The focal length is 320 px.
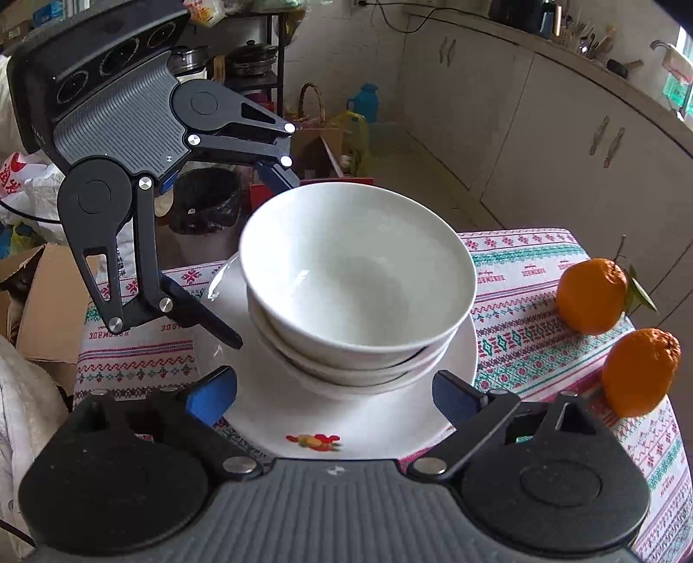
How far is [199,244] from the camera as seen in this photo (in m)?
0.81

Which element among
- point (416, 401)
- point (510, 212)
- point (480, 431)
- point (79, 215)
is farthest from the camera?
point (510, 212)

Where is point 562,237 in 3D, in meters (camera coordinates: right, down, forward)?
(0.316, -0.084, 0.363)

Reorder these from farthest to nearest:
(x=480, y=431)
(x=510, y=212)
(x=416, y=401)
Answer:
1. (x=510, y=212)
2. (x=416, y=401)
3. (x=480, y=431)

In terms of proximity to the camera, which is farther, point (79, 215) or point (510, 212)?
point (510, 212)

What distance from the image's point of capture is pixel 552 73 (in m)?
0.65

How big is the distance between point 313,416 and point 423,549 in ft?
0.50

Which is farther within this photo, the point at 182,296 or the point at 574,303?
the point at 574,303

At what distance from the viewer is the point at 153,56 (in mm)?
112

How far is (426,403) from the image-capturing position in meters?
0.19

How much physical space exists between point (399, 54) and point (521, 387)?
1.77 meters

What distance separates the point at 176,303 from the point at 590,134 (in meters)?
1.06

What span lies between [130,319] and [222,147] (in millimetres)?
107

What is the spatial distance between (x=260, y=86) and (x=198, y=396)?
1.38 meters

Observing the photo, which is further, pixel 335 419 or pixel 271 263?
pixel 335 419

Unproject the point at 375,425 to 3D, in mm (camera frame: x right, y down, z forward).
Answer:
(24, 76, 182)

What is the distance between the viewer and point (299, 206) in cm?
15.2

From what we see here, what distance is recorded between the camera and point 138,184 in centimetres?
13.4

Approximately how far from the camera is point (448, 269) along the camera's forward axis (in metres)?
0.13

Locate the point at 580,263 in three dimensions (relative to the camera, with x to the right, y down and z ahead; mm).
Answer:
(240, -33, 248)

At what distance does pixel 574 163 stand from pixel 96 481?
3.685 feet

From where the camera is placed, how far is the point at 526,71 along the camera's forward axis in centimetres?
74.4

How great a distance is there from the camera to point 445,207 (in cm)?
131.8
